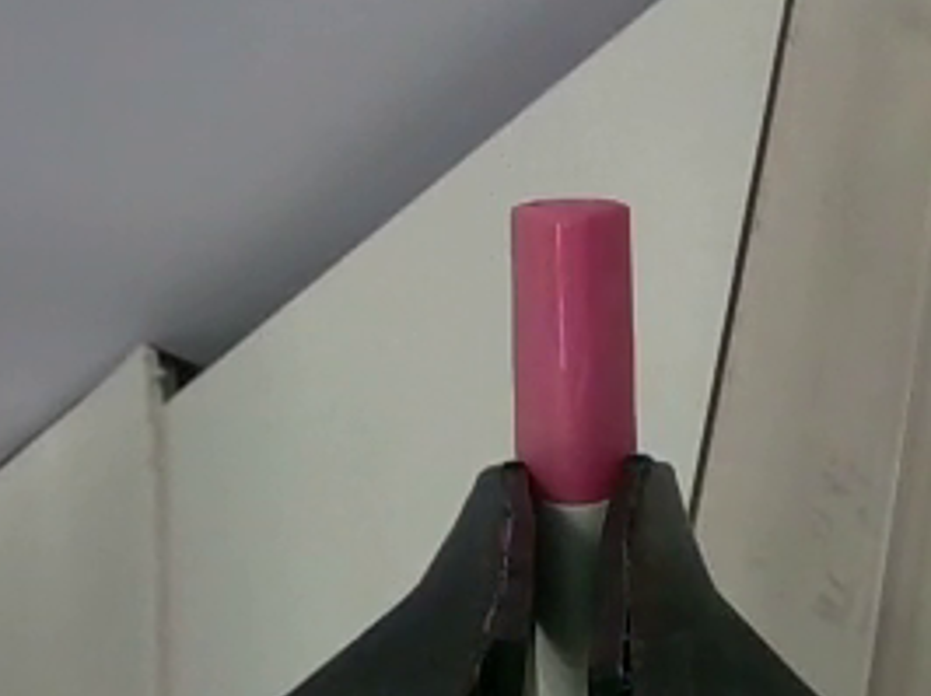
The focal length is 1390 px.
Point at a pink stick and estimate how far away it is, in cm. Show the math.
Position in the image: (572, 243)
Edge pixels: (517, 352), (633, 350)
Size in the image = √((633 - 517)² + (352 - 350)²) = 116 px
Actual size ≈ 1.1 cm
Distance from the camera = focal length × actual size / size in the image = 1390 × 1.1 / 116 = 13.2 cm
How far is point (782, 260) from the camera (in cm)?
24.9
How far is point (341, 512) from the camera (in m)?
0.37
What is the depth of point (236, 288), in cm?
45.4
